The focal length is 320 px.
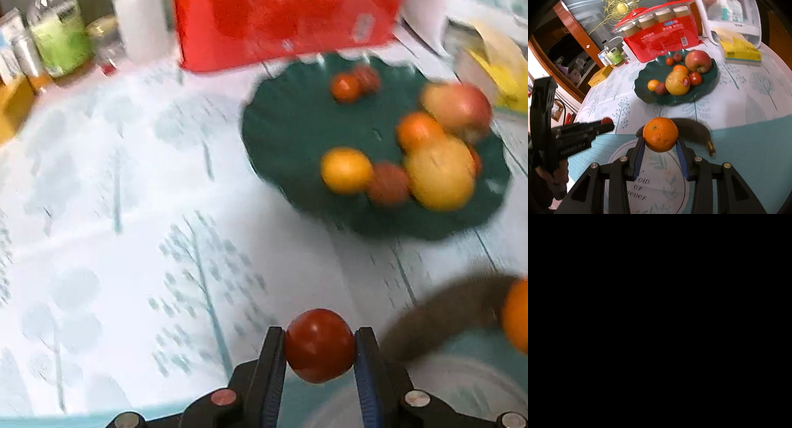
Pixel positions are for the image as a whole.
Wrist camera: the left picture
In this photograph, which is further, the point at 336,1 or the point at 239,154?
the point at 336,1

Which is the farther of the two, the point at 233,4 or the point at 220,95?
the point at 220,95

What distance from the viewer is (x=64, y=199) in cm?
26.0

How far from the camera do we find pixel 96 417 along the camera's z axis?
158 millimetres

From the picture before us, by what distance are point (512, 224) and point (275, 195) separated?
209 mm

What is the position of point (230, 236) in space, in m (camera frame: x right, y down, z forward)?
(-0.024, 0.016, 0.227)

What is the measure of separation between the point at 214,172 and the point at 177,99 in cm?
12.4

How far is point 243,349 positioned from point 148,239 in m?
0.107

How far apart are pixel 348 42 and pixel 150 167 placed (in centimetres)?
28.6

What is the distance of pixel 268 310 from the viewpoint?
0.195 metres

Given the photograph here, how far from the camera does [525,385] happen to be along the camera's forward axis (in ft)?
0.477

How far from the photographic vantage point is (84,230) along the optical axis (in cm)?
23.9

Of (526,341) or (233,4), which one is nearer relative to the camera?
(526,341)

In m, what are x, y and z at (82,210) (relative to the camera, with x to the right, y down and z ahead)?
(-0.160, -0.008, 0.251)

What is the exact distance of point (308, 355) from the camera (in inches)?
4.06

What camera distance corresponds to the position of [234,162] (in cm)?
26.7

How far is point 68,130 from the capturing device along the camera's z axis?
1.052 feet
